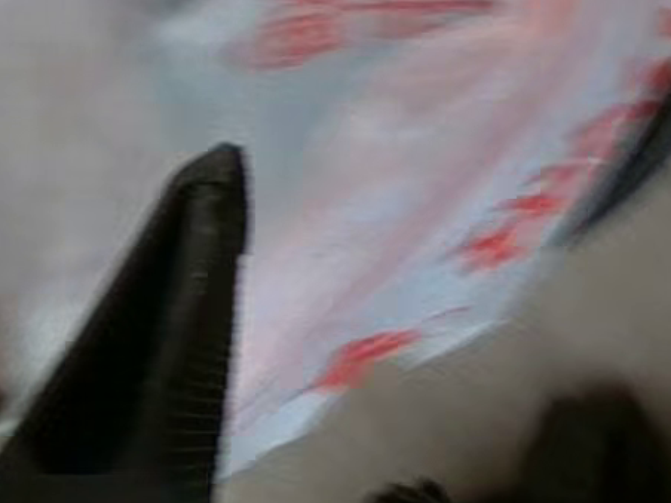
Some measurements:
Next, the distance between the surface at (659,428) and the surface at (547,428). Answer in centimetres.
8.0 centimetres
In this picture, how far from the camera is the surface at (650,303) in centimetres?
60.9 centimetres
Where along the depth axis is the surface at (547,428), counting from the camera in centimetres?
66.3 centimetres
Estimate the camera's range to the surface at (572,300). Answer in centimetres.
63.5 centimetres
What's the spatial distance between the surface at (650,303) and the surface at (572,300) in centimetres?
5.4 centimetres
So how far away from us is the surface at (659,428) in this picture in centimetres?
65.2 centimetres
